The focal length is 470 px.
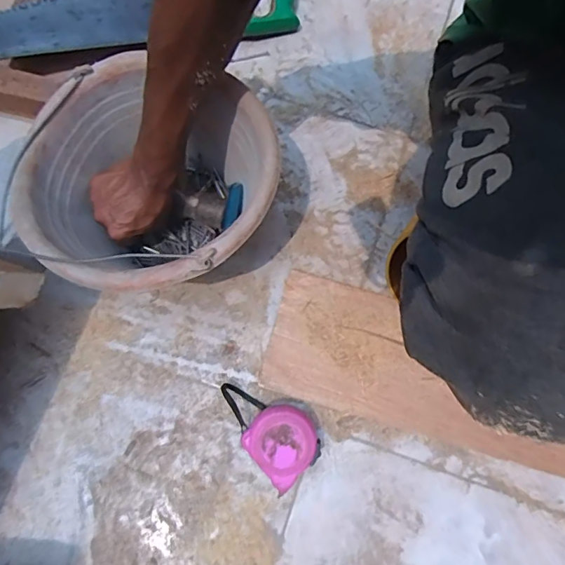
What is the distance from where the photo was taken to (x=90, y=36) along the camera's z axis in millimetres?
620

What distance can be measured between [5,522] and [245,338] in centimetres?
34.5

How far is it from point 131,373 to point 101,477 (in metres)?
0.122

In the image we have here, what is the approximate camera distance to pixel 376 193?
0.631 m

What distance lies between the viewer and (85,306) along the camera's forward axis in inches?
23.56

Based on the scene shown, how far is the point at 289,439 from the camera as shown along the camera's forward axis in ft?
1.719

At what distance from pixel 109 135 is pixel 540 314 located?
19.78 inches

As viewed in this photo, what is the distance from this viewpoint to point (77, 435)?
1.853ft

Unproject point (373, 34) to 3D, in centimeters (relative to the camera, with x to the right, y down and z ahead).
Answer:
(13.2, -35.7, 68.4)

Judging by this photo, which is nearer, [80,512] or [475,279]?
[475,279]

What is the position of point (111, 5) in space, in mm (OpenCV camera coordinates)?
(-228, -370, 635)

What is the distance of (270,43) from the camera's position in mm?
680

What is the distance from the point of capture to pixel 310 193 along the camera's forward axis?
2.079 feet

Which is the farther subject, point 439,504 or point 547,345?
point 439,504

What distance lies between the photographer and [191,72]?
39.8cm

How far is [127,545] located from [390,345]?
1.249ft

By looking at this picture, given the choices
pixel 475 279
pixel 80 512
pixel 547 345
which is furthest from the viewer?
pixel 80 512

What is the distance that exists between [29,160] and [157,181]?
12.4 centimetres

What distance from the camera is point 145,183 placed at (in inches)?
19.78

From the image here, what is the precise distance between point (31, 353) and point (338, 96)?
0.528m

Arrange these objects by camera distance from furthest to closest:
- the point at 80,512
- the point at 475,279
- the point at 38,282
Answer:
the point at 80,512 → the point at 38,282 → the point at 475,279

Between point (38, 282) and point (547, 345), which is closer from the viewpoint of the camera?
point (547, 345)

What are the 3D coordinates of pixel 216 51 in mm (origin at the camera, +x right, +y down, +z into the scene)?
(-54, -189, 388)
